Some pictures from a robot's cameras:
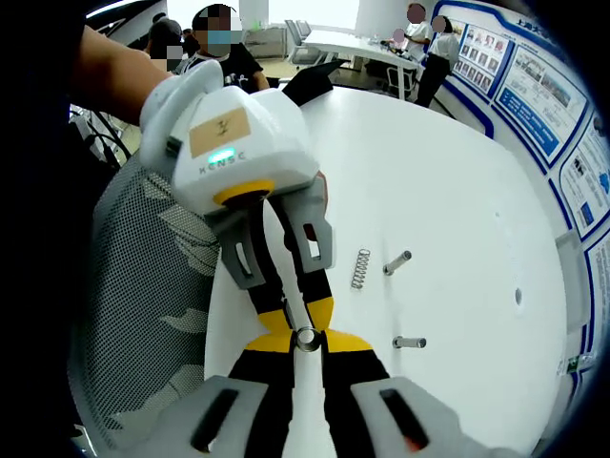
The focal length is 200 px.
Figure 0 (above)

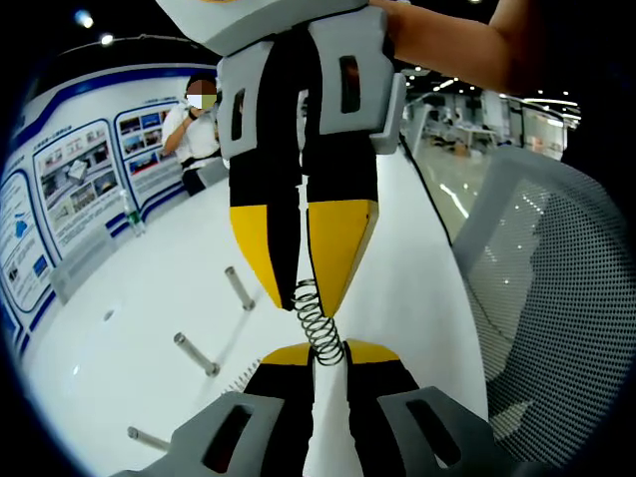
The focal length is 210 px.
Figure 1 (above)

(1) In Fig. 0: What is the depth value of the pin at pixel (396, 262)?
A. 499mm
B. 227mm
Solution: B
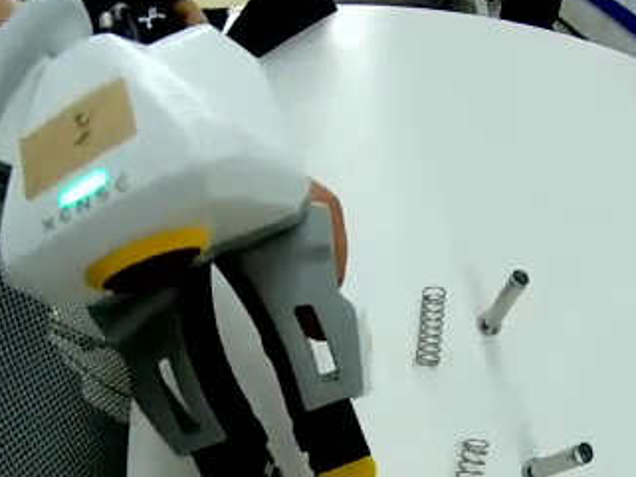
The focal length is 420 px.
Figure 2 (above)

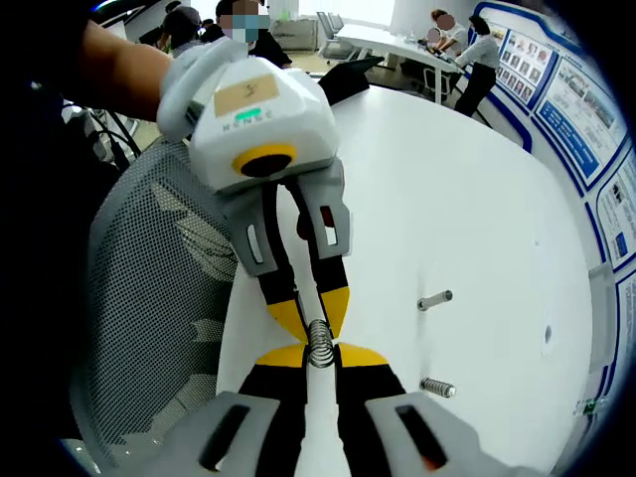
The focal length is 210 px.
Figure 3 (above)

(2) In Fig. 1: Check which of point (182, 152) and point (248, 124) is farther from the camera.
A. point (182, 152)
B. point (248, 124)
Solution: A
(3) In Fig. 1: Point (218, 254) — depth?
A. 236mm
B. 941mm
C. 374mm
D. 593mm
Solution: C
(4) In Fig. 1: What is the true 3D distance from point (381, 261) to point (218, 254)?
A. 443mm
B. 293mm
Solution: B
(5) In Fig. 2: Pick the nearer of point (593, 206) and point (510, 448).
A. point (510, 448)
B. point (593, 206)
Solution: A
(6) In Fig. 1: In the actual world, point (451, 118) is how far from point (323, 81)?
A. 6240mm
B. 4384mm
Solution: A
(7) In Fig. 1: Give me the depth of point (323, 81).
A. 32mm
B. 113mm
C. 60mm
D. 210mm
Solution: C
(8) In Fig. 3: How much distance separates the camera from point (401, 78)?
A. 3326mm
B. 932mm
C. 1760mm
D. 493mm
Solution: C
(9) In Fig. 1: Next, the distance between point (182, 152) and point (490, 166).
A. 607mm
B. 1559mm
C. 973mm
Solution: B
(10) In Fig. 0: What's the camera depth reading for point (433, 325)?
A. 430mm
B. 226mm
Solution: B
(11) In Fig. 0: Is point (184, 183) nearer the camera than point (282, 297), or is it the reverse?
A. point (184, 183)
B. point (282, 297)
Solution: A
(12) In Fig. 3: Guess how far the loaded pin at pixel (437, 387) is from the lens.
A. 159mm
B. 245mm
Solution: A
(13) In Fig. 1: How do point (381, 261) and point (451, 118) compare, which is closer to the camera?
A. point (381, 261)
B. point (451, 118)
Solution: A
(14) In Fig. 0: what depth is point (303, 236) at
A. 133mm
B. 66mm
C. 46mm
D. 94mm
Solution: A
